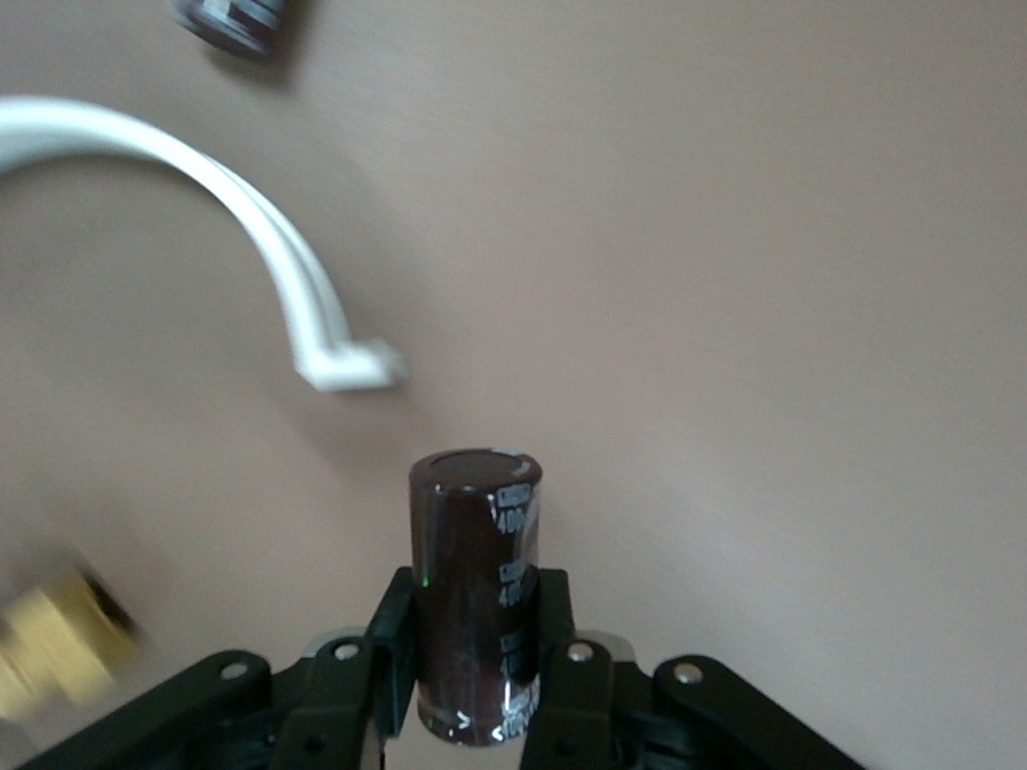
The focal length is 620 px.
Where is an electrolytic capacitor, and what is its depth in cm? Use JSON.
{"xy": [475, 563], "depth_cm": 12.6}
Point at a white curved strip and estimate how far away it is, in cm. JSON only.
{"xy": [243, 193], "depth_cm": 19.1}
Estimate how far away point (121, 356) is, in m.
0.22
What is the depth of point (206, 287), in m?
0.21
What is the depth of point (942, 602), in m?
0.26
